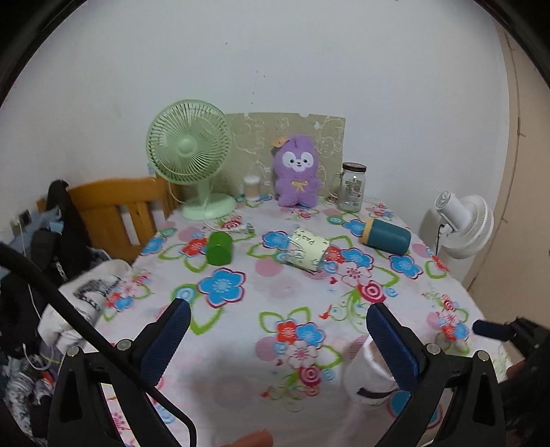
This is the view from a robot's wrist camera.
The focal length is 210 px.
Q1. Does nudging the green desk fan toward the right edge of the picture mean closing in on the purple plush toy sideways?
A1. Yes

Q2. If a crop mistakenly cut the green desk fan out of the photo, which half was removed, right or left?
A2. Left

Q3. In a camera frame with z pointing forward, is the z-offset from the green desk fan to the purple plush toy positive or negative?
A3. Positive

